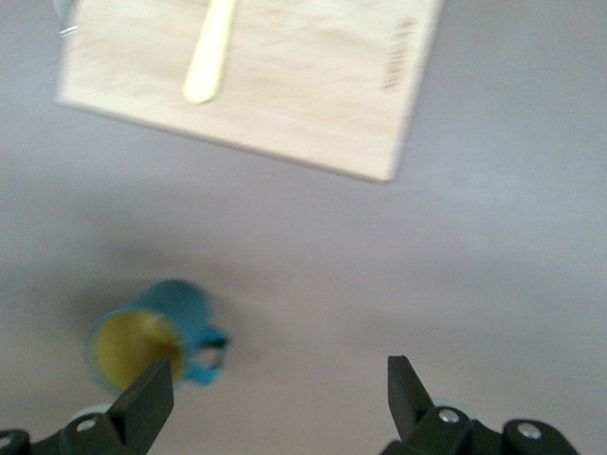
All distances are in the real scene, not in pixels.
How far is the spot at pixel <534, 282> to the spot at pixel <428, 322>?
I get 12.4 centimetres.
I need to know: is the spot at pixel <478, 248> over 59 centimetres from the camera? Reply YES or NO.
NO
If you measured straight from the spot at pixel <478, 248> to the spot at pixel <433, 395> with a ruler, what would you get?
Roughly 17.4 centimetres.
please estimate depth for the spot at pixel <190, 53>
Approximately 35.0 centimetres.
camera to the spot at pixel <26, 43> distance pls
Its depth is about 35.0 centimetres.
